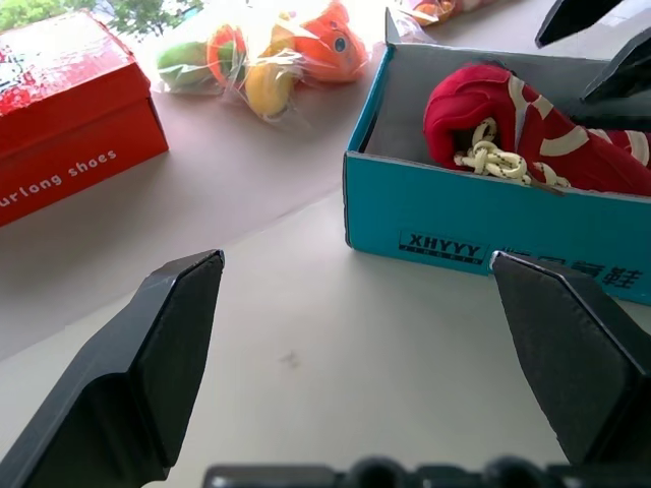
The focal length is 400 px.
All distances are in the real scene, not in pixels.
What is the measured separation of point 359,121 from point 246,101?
0.190 meters

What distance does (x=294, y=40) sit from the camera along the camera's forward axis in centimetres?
35.7

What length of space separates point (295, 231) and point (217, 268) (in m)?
0.205

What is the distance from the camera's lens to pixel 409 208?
22.6 cm

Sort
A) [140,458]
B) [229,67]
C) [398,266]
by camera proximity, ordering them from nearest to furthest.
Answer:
[140,458] → [398,266] → [229,67]

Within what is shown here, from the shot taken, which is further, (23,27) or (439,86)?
(23,27)

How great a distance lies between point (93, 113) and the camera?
0.314 meters

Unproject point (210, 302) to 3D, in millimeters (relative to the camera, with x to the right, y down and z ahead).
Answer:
(-27, 13, 95)

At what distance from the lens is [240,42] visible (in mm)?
366

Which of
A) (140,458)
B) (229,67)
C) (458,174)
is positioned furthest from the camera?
(229,67)

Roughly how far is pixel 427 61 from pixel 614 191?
14.4 centimetres

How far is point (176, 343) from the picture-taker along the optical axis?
72 millimetres

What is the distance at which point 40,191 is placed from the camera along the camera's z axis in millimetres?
329

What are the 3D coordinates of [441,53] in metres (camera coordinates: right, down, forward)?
(0.079, -0.131, 0.271)

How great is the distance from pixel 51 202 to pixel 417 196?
310 mm

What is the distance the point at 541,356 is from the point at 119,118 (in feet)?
1.155

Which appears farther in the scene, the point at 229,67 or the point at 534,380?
the point at 229,67

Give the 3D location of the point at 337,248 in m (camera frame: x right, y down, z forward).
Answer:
(0.009, 0.002, 0.293)

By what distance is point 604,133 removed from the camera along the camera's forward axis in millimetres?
229

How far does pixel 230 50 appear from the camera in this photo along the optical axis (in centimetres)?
38.0

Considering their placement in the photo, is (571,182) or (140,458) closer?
(140,458)

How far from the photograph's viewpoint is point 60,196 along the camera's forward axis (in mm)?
343

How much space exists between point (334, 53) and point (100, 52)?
0.196 meters
